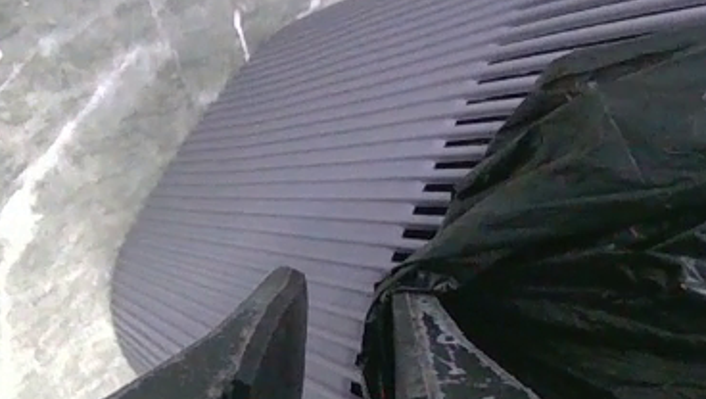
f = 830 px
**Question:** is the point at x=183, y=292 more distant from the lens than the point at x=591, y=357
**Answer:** Yes.

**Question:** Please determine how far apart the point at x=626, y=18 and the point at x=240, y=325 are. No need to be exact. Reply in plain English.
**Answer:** It comes to 4in.

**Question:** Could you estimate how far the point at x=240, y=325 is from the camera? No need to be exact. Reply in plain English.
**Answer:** Close to 4in.

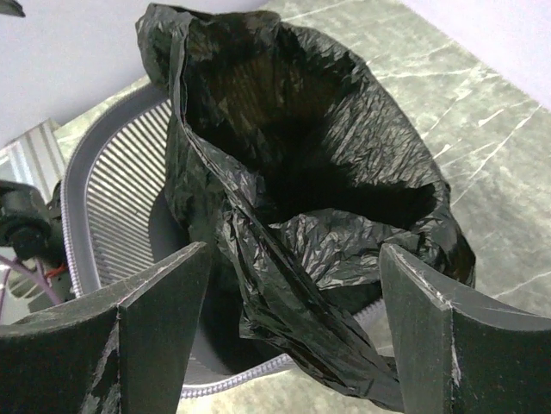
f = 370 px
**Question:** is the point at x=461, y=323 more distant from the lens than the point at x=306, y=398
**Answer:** No.

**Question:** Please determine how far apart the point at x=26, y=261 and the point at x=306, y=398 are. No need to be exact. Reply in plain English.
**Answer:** It comes to 19in.

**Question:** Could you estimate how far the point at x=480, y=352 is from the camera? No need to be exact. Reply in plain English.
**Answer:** Close to 2in.

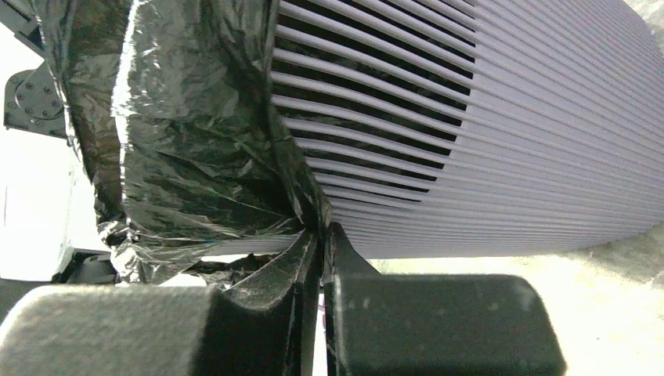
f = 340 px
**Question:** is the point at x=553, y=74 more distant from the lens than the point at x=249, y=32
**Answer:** Yes.

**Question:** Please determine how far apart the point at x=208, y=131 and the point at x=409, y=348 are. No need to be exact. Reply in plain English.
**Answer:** It comes to 4in.

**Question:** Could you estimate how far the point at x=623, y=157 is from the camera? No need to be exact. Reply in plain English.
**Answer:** Close to 7in.

